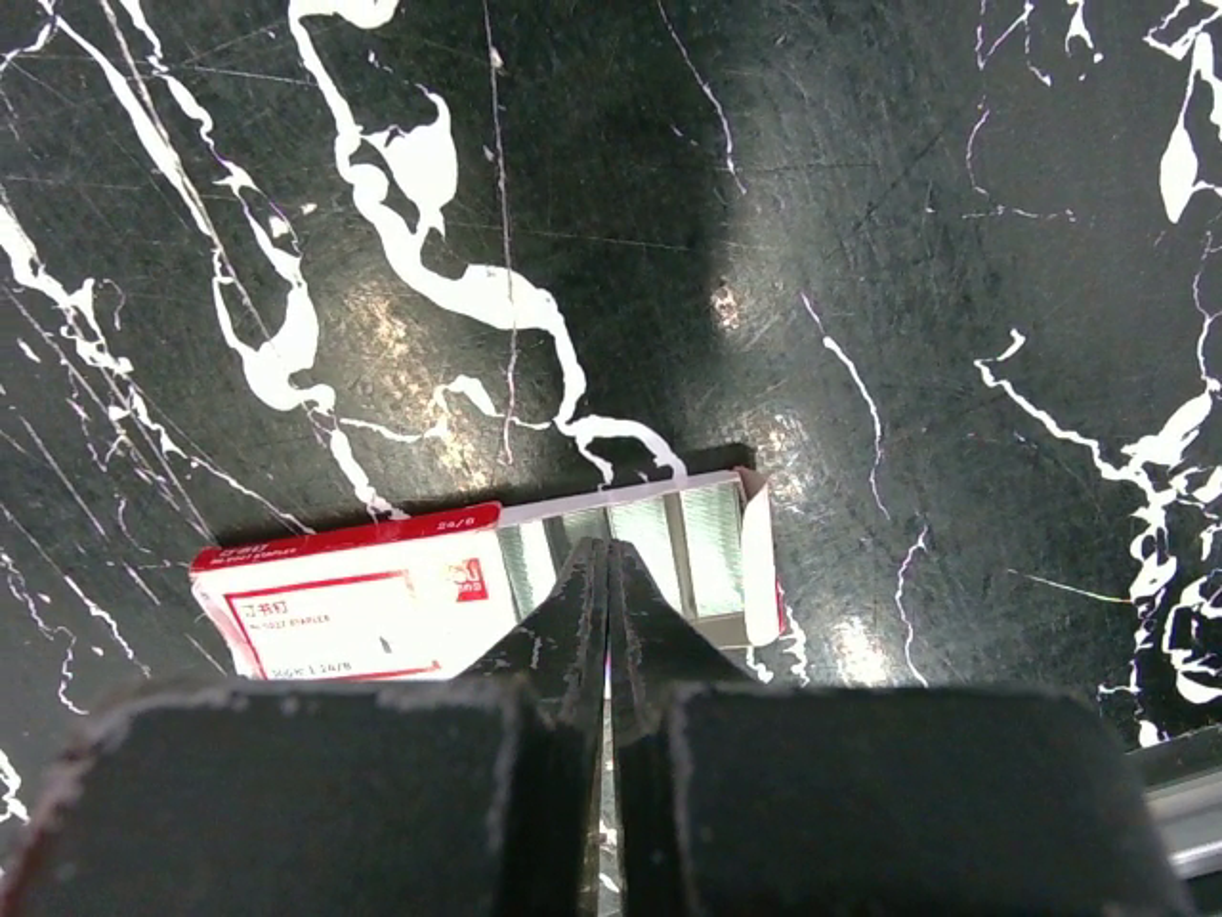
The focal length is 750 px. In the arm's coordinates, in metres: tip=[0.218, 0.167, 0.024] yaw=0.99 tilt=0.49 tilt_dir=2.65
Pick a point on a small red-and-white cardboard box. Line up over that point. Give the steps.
Small red-and-white cardboard box: pixel (409, 597)
Where the gripper would land: (614, 524)
Gap right in the image ≈ -0.044 m
Gap up in the image ≈ -0.012 m
Image right, in the arm's axes = (cos(yaw), sin(yaw)) = (cos(0.99), sin(0.99)) = (0.549, 0.836)
Image up, in the arm's axes = (-sin(yaw), cos(yaw)) = (-0.836, 0.549)
Move = gap right × image right + gap up × image up = -0.044 × (0.549, 0.836) + (-0.012) × (-0.836, 0.549) = (-0.014, -0.043) m
New position = tip + move = (0.218, 0.167) + (-0.014, -0.043) = (0.204, 0.124) m
Length of the move = √((-0.014)² + (-0.043)²) = 0.045 m
Lined up before the move (within 0.02 m)? 0.045 ≥ 0.02, so no
